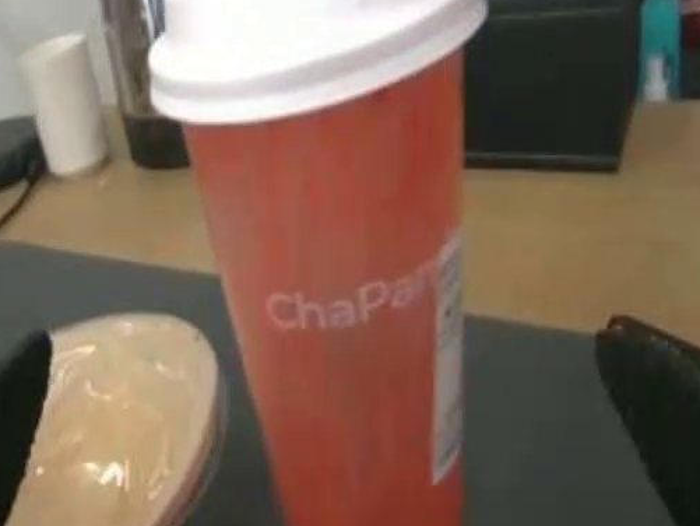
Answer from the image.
A string stretched from the spot at pixel (220, 25) to the spot at pixel (122, 86) would measure 52.5 cm.
The vector from the spot at pixel (20, 42) to the spot at pixel (324, 228) has a length of 91.1 cm.
Seen from the camera, of the spot at pixel (424, 343) and the spot at pixel (20, 42) the further one is the spot at pixel (20, 42).
From the look of it, the spot at pixel (324, 228) is 16.3 cm from the camera.
The photo places the spot at pixel (220, 25) at a depth of 15.7 cm.
For the spot at pixel (88, 279) versus the spot at pixel (122, 86), the deeper object is the spot at pixel (122, 86).
Relative to the camera, the spot at pixel (425, 431) sits at a depth of 19.9 cm.
